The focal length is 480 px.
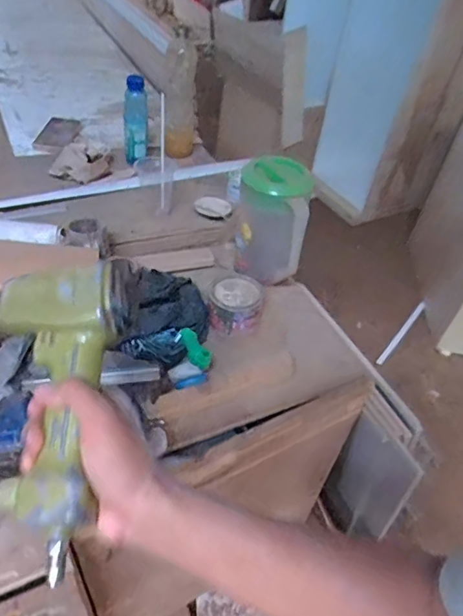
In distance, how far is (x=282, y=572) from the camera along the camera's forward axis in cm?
32.7

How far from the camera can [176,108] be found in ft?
4.244

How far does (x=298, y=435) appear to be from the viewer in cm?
77.5

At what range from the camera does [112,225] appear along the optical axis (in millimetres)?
1133

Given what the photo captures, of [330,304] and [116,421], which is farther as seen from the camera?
[330,304]

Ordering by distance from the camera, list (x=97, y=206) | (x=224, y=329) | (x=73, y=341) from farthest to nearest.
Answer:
(x=97, y=206) > (x=224, y=329) > (x=73, y=341)

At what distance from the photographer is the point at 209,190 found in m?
1.170

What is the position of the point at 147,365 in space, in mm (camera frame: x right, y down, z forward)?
(-131, 90, 746)

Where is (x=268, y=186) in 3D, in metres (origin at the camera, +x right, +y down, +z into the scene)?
(0.064, -0.210, 0.821)

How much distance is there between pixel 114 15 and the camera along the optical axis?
2.005m

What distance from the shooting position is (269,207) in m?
0.836

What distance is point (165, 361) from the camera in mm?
801

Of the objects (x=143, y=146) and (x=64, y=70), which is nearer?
(x=143, y=146)

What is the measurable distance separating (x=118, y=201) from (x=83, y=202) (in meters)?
0.083

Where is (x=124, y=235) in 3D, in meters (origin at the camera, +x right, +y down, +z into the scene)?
(-0.258, -0.175, 1.150)

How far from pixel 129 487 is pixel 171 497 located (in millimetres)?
30

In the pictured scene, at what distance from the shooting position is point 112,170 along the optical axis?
1259 mm

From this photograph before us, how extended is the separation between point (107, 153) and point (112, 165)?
34 millimetres

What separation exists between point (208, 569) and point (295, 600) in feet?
0.208

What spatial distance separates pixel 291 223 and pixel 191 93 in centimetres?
71.6

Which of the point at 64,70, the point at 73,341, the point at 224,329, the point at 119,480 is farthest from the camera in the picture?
the point at 64,70

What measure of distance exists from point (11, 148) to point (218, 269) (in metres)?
0.721

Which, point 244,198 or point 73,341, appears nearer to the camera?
point 73,341
